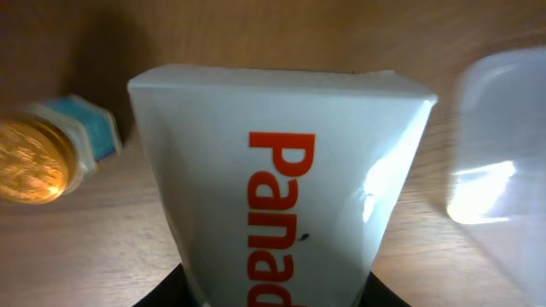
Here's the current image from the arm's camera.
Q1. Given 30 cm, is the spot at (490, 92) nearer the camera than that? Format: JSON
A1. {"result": true}

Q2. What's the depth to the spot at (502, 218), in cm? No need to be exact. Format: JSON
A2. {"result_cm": 19}

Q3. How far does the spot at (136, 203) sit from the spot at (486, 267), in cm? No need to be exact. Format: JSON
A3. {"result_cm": 26}

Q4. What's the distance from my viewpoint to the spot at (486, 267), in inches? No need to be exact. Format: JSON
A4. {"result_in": 8}

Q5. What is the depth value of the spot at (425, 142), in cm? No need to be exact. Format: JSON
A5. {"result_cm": 17}

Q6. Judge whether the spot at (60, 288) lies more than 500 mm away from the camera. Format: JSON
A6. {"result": false}

